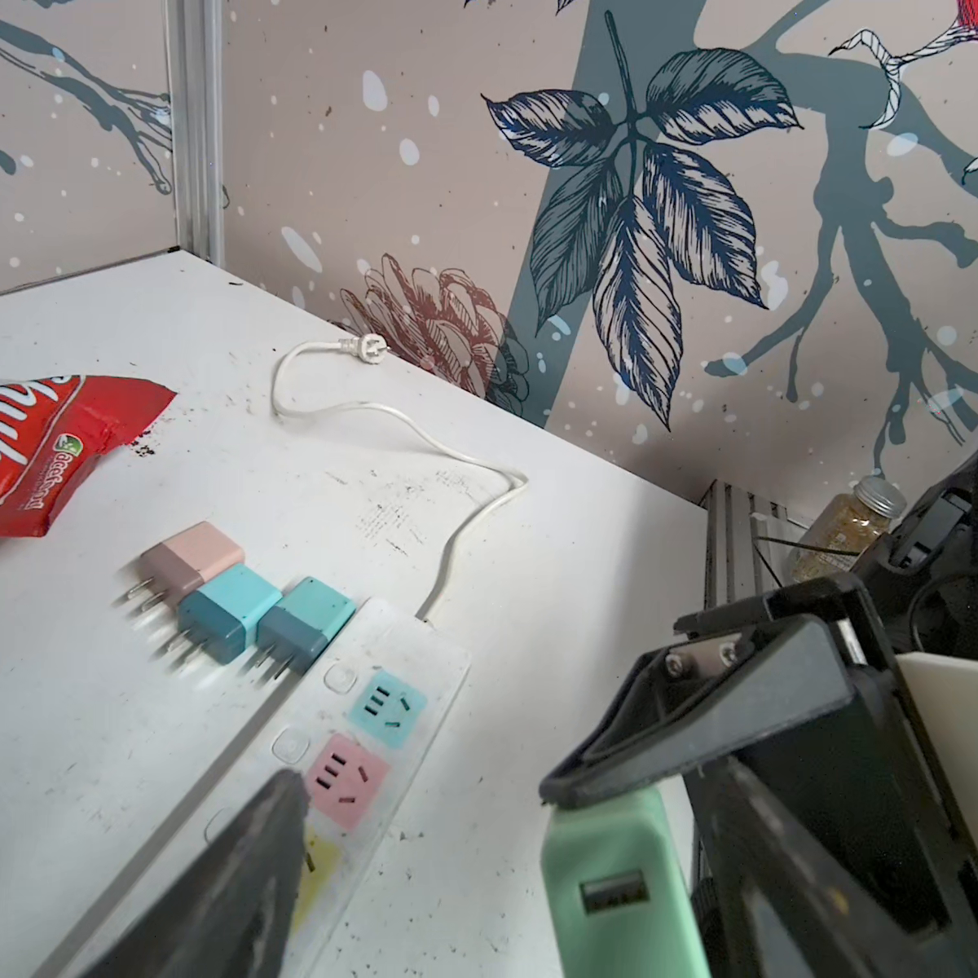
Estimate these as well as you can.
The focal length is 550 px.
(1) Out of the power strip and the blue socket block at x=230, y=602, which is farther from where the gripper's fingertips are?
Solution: blue socket block
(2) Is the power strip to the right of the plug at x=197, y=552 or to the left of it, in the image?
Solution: right
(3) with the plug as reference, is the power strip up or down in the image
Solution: down
